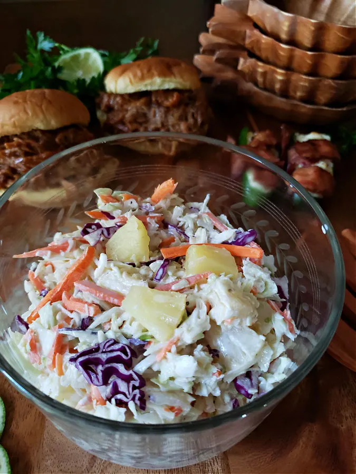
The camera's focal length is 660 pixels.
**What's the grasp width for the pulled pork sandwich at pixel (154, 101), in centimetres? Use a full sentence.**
The estimated width of the pulled pork sandwich at pixel (154, 101) is 8.9 cm.

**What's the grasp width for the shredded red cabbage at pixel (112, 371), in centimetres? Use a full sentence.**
The estimated width of the shredded red cabbage at pixel (112, 371) is 2.5 cm.

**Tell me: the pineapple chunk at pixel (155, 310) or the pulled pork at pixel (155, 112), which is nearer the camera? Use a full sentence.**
Between the pineapple chunk at pixel (155, 310) and the pulled pork at pixel (155, 112), the one closer to the camera is the pineapple chunk.

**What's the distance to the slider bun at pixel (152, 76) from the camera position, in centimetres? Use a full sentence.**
The slider bun at pixel (152, 76) lies at roughly 52.9 cm from the camera.

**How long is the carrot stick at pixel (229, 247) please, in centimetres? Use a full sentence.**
The physical length of the carrot stick at pixel (229, 247) comes to roughly 5.8 cm.

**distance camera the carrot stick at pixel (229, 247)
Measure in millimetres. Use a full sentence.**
In camera coordinates, the carrot stick at pixel (229, 247) has a depth of 380 mm.

